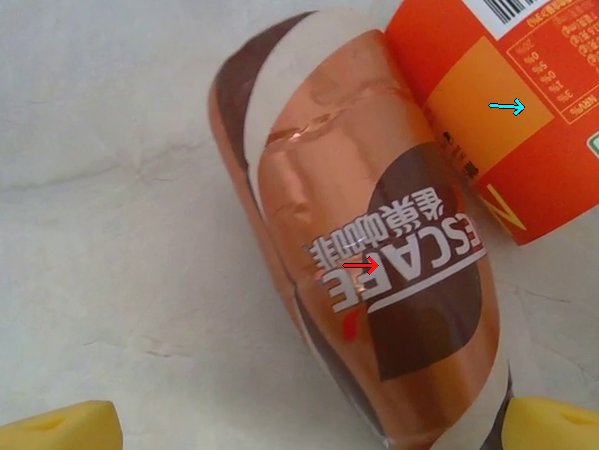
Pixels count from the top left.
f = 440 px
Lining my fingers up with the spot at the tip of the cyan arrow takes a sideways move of 2.1 inches right.
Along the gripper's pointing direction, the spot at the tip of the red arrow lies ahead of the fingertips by 0.8 inches.
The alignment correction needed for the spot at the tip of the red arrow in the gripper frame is 0.6 inches right and 1.0 inches up.
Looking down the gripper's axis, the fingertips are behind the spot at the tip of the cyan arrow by 1.8 inches.
